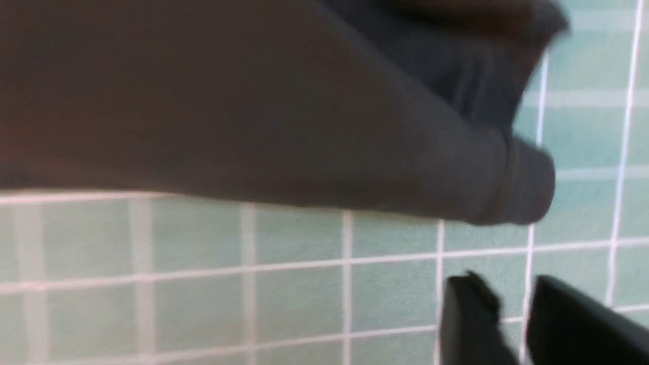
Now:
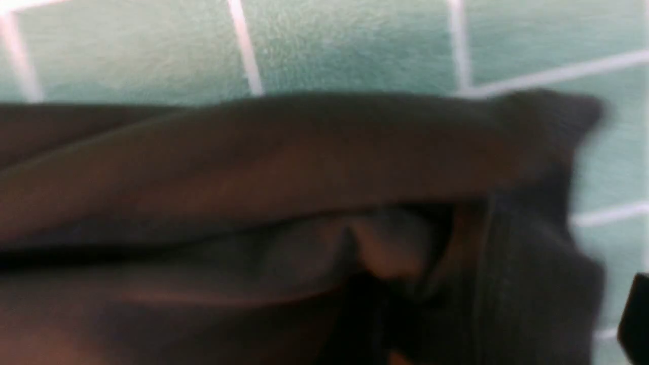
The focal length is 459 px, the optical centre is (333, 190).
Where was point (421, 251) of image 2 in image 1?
out of view
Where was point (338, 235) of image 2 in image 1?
out of view
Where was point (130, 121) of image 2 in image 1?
out of view
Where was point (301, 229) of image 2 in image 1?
out of view
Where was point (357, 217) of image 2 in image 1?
out of view
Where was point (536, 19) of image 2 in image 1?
out of view
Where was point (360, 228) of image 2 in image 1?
out of view
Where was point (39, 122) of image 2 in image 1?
out of view
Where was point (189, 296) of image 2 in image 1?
out of view
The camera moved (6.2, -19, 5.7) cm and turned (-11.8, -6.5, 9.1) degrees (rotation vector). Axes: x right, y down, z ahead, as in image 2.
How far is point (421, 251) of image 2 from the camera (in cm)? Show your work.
Same point in image 1: out of view, so can't triangulate
Depth ≈ 12.0 cm
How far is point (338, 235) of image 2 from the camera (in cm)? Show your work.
Same point in image 1: out of view, so can't triangulate
Depth ≈ 12.0 cm
